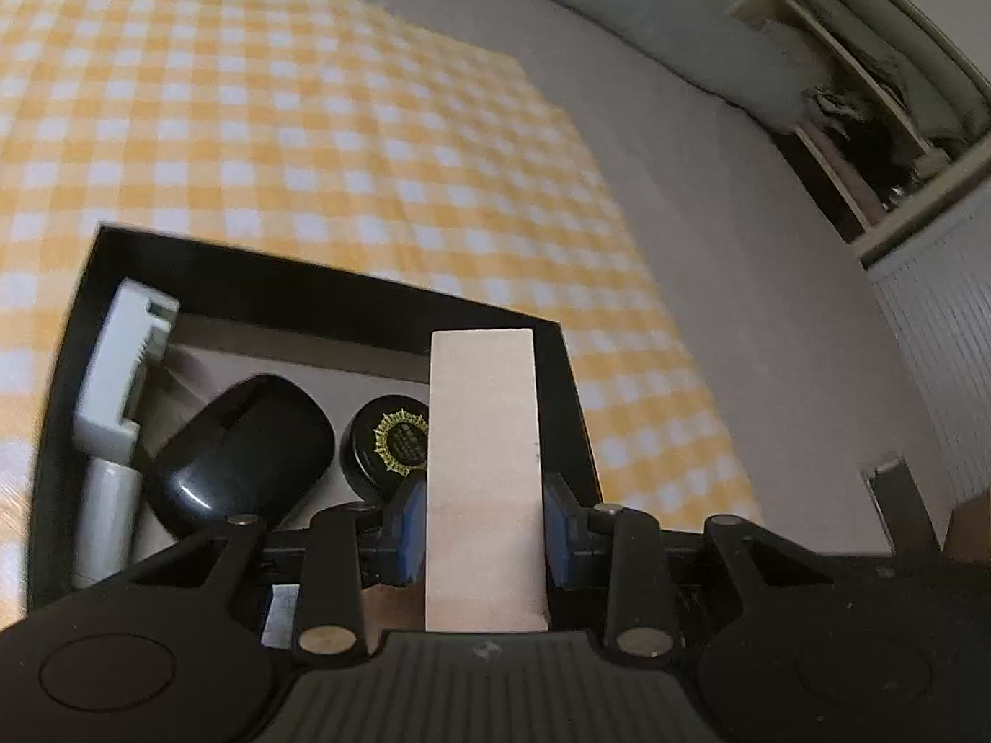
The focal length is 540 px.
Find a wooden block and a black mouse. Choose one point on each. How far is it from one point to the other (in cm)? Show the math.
Wooden block: pixel (484, 468), depth ≈ 14.3 cm
Black mouse: pixel (243, 453), depth ≈ 17.4 cm
Gap across the image ≈ 8.5 cm
Depth gap = 17.4 - 14.3 = 3.1 cm
Distance = √(gap across the image² + depth gap²) = √(8.5² + 3.1²) = 9.0 cm
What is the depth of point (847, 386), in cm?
64.2
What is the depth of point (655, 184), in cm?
58.8
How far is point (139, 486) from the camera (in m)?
0.151
